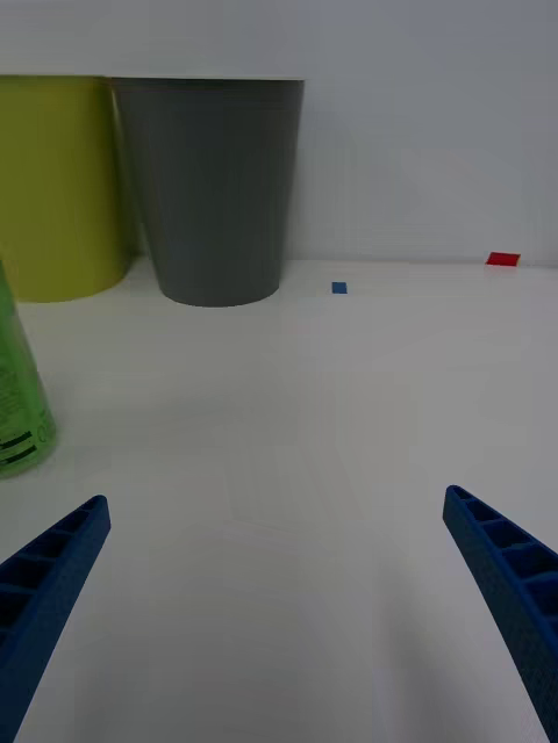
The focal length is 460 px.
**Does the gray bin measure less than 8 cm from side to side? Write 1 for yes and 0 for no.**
0

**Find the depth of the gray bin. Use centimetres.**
Around 44.4 cm

